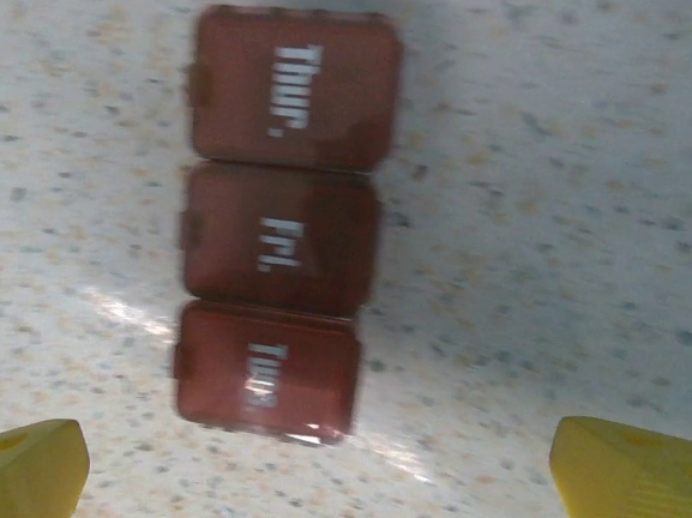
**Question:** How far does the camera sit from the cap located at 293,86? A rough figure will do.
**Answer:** approximately 87 mm

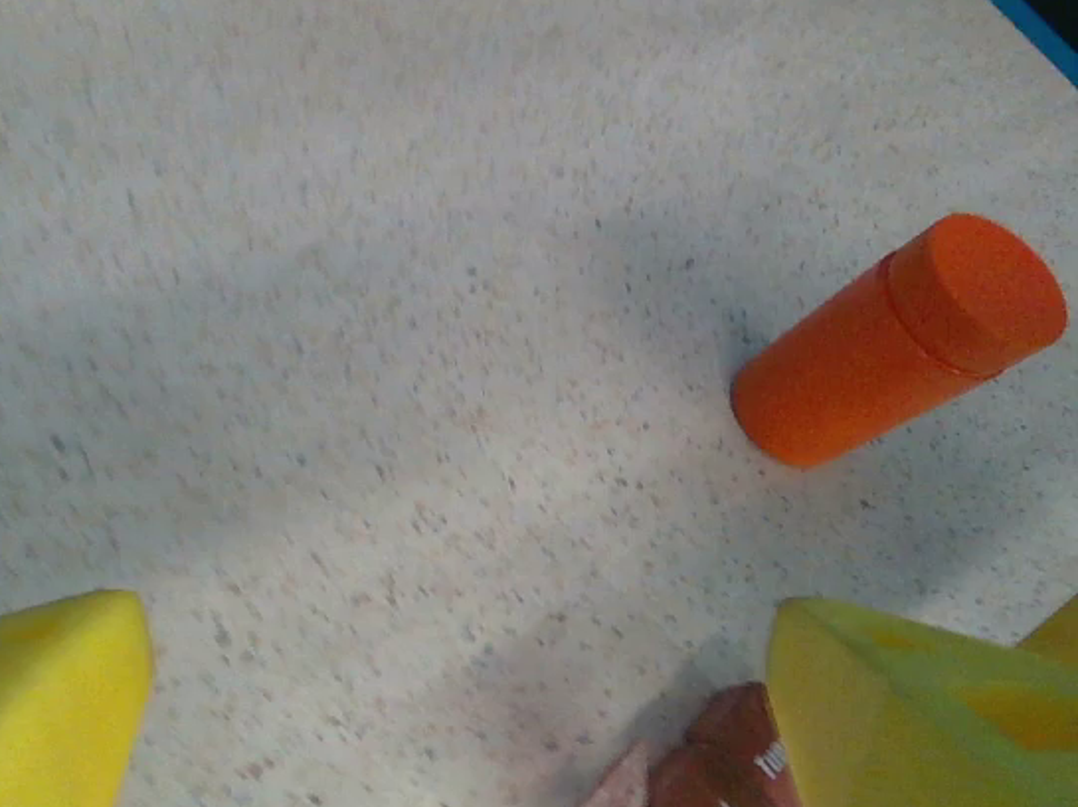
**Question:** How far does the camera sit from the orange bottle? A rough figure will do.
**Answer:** approximately 233 mm

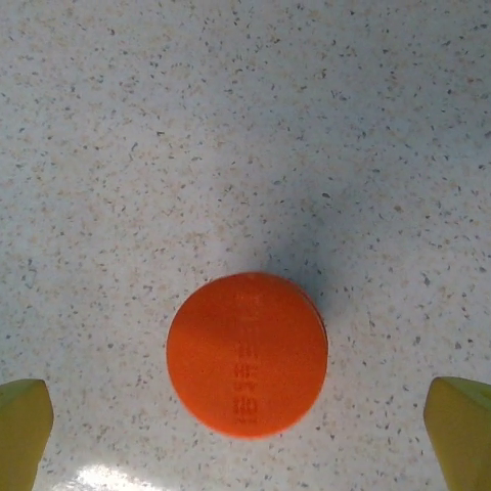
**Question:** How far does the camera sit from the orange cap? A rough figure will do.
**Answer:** approximately 122 mm

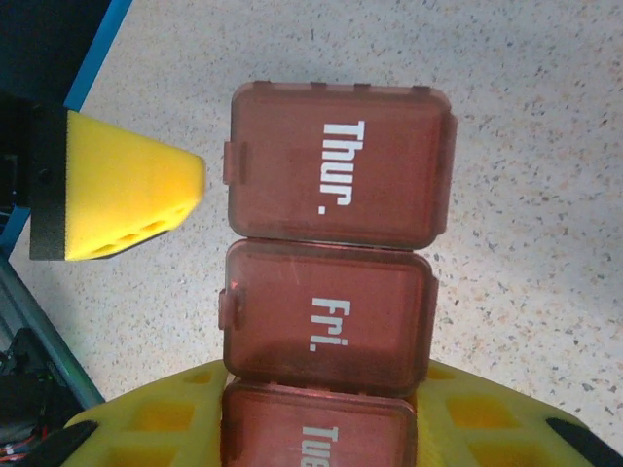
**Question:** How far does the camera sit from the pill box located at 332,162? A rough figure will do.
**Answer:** approximately 67 mm

